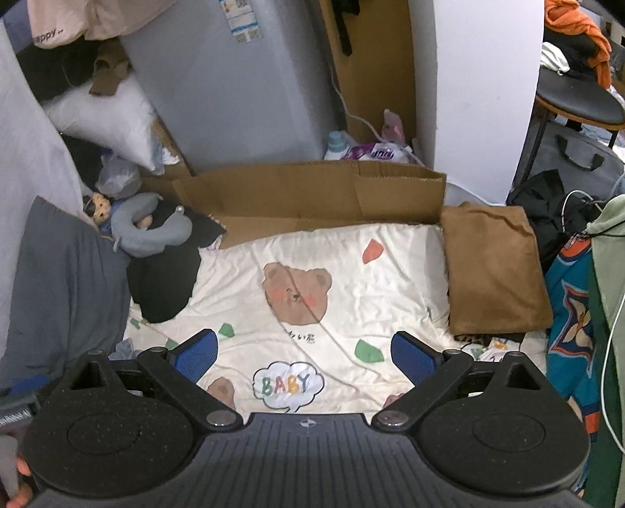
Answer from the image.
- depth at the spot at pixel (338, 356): 0.653 m
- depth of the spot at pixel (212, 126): 0.738 m
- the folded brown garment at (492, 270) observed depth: 0.555 m
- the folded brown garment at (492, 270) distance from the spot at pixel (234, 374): 0.661 m
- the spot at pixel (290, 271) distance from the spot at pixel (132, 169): 0.616 m
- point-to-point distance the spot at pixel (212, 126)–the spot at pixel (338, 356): 0.701 m
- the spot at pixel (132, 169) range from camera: 0.783 m
